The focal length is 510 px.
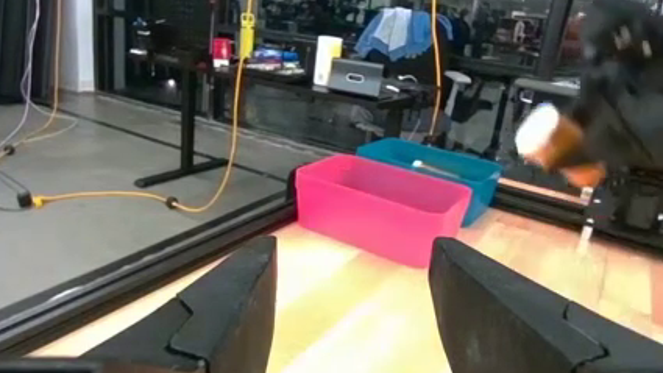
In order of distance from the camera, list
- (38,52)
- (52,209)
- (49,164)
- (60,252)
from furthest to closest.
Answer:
(38,52), (49,164), (52,209), (60,252)

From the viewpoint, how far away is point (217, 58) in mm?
2617

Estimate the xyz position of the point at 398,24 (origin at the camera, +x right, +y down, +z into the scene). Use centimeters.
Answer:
(39.8, -97.1, 301.8)

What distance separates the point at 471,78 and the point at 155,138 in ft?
7.374

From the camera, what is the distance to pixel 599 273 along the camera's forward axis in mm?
585

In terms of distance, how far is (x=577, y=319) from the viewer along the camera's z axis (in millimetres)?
69

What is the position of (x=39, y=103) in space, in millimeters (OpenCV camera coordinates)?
(-2241, -635, 3751)

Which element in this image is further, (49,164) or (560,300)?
(49,164)

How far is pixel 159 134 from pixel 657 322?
359.0cm

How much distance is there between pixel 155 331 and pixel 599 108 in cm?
40.1

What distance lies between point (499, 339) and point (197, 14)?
2.542 metres

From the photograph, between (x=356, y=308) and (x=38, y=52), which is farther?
(x=38, y=52)

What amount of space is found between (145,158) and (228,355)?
3319 millimetres

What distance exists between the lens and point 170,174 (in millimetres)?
2955

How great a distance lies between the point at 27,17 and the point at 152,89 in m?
1.012

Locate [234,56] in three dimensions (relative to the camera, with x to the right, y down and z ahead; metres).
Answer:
(-0.523, -0.698, 2.687)

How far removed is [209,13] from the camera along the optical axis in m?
2.371

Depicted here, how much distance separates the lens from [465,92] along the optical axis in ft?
11.222

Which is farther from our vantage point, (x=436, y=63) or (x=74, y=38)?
(x=74, y=38)

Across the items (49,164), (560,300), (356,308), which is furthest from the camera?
(49,164)

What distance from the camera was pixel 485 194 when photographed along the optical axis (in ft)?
2.220

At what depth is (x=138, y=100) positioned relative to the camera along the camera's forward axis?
162.90 inches

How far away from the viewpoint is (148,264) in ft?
1.474
